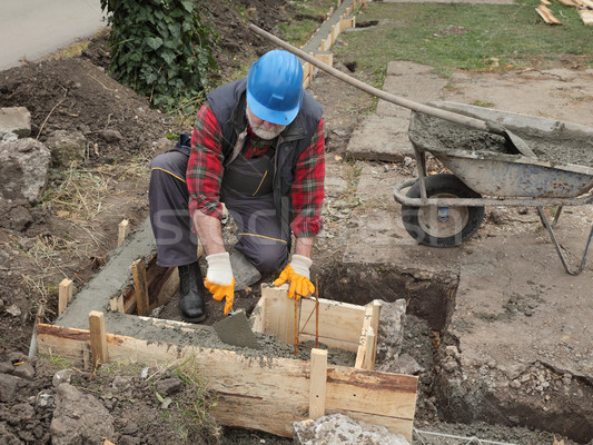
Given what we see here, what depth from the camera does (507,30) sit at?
1119 cm

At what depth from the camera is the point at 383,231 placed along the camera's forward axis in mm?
4325

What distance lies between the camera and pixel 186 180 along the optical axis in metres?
3.52

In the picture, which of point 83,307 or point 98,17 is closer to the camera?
point 83,307

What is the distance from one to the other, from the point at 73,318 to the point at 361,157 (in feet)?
10.3

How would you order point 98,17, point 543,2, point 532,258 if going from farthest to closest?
point 543,2, point 98,17, point 532,258

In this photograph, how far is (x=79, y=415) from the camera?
7.65 ft

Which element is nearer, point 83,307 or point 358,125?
point 83,307

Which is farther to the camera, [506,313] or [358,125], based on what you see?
[358,125]

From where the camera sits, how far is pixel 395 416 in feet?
8.43

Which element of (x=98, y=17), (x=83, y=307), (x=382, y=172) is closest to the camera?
(x=83, y=307)

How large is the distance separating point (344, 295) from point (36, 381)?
206 cm

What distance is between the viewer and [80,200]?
176 inches

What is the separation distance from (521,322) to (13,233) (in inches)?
127

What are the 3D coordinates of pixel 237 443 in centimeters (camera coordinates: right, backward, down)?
(-28, -283, 104)

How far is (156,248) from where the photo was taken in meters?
3.75

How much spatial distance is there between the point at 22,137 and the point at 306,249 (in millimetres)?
2760

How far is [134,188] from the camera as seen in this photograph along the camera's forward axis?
4.81 metres

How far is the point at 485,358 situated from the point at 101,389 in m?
1.90

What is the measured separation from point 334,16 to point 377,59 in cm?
400

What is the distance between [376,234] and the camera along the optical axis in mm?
4299

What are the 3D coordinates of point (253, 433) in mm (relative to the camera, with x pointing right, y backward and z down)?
(-207, -2850, 1005)

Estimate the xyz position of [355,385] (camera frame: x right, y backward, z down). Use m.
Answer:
(0.25, -2.55, 0.70)
